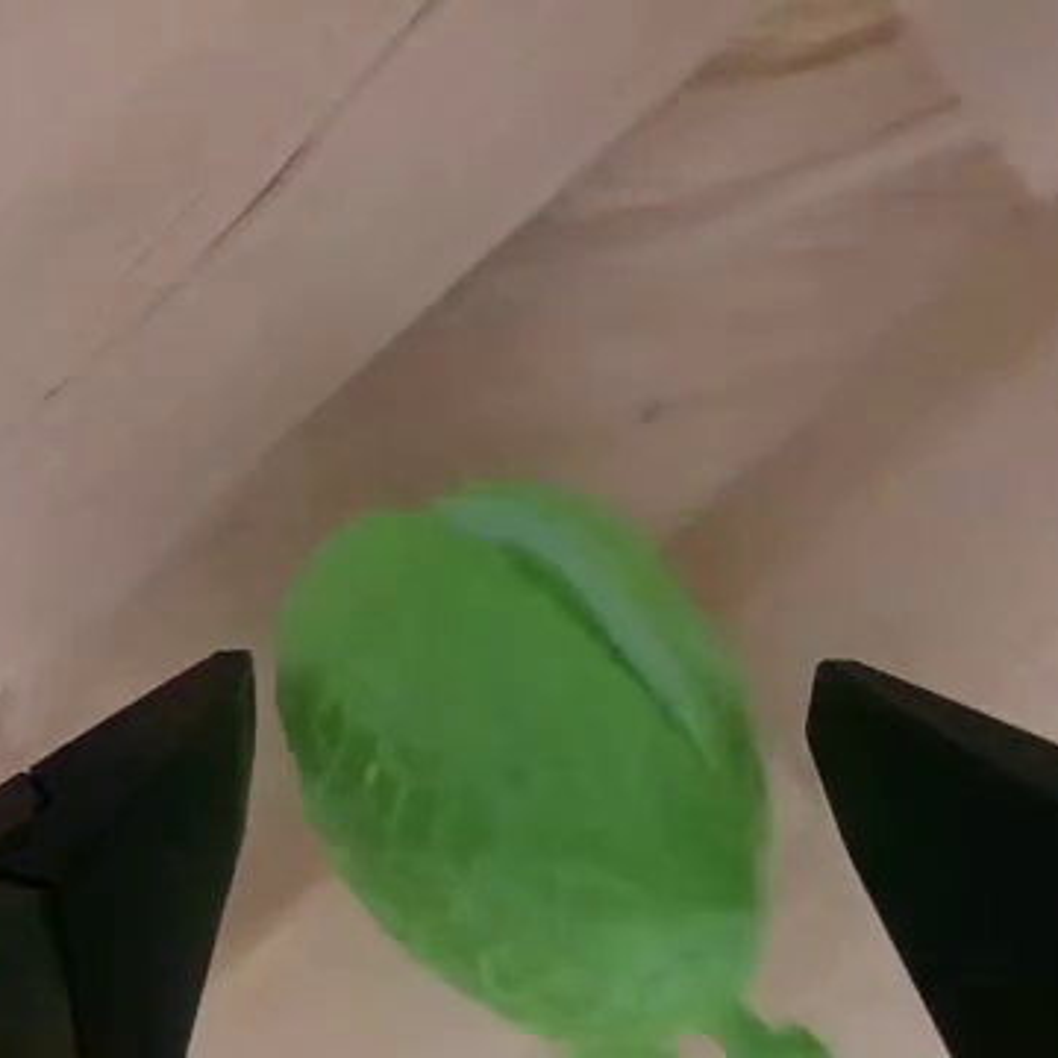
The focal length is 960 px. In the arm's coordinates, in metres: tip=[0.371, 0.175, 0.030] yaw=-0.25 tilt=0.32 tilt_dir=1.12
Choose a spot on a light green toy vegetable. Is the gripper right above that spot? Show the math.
Light green toy vegetable: pixel (518, 771)
Where the gripper would land: (526, 700)
Offset right in the picture ≈ -0.001 m
Offset up in the picture ≈ -0.007 m
Picture right, in the arm's axes = (cos(yaw), sin(yaw)) = (cos(-0.25), sin(-0.25)) = (0.969, -0.247)
Picture up, in the arm's axes = (-sin(yaw), cos(yaw)) = (0.247, 0.969)
Move = offset right × picture right + offset up × picture up = -0.001 × (0.969, -0.247) + (-0.007) × (0.247, 0.969) = (-0.003, -0.007) m
Target = tip + move = (0.371, 0.175) + (-0.003, -0.007) = (0.368, 0.168) m
Length of the move = √((-0.003)² + (-0.007)²) = 0.008 m
Lined up (within 0.02 m)? 0.008 < 0.02, so yes
